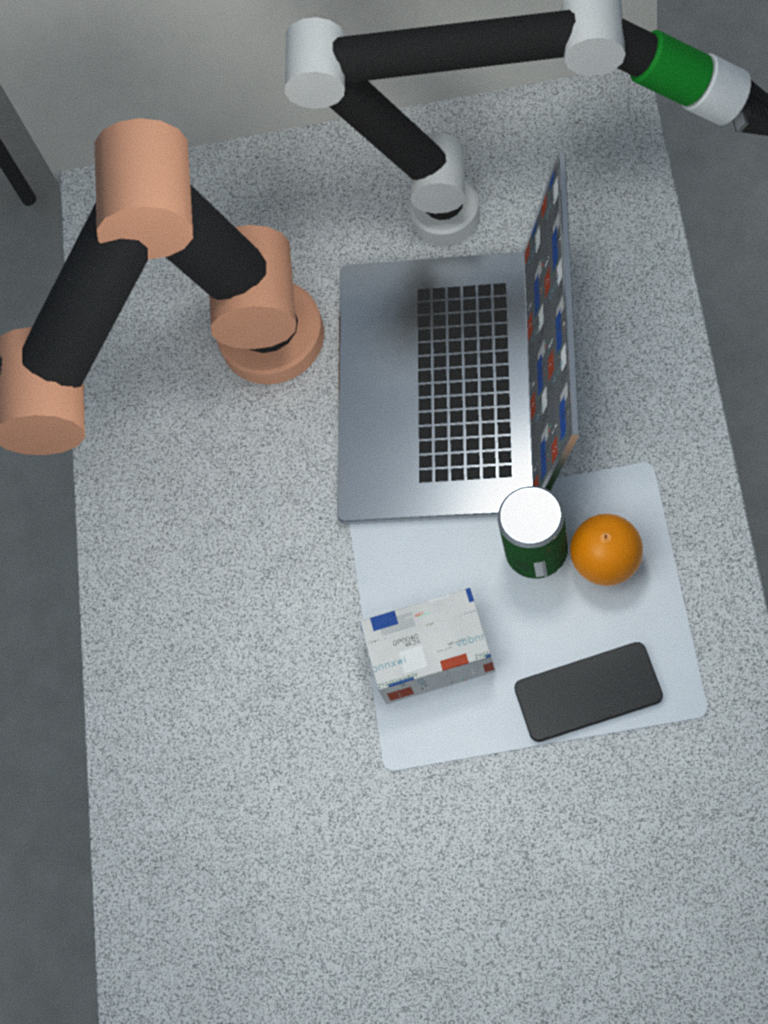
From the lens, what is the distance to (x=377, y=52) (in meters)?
1.82

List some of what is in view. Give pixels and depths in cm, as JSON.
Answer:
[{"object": "laptop", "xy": [457, 376], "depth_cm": 203.2}, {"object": "can", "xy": [533, 532], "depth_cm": 183.7}]

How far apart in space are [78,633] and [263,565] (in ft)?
2.88

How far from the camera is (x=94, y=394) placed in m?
2.11

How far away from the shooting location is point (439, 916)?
1807 mm

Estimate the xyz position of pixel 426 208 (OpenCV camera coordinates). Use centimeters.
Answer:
(5.2, -37.3, 205.0)

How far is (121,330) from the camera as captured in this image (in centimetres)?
214.4

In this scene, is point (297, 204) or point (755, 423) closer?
point (297, 204)

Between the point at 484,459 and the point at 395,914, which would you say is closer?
the point at 395,914

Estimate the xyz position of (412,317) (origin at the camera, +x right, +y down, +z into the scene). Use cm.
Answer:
(3.5, -24.2, 207.2)

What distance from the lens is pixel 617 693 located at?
1.86 meters

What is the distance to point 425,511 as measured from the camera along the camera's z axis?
1.97m

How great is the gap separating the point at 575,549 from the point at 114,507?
57.6 cm

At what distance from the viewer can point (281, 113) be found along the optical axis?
2.19 meters

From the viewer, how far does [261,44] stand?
6.761 ft

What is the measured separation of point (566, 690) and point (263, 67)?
872mm

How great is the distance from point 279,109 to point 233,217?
154 millimetres

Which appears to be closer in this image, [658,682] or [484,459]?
[658,682]
